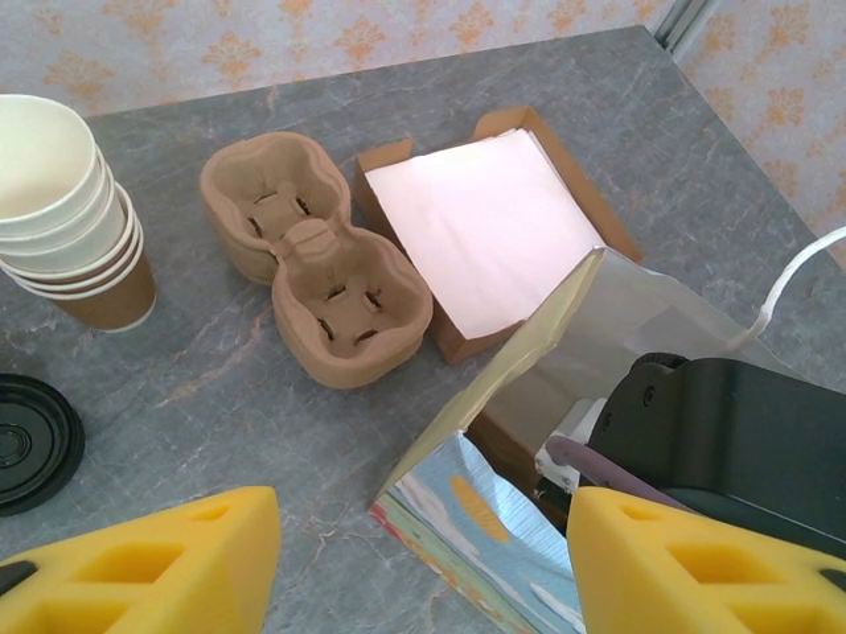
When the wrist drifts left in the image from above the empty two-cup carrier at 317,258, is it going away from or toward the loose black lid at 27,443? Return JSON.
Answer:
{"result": "toward"}
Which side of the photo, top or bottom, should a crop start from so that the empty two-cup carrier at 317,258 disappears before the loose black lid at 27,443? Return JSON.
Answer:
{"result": "top"}
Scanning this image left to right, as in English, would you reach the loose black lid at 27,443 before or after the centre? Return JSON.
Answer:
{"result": "before"}
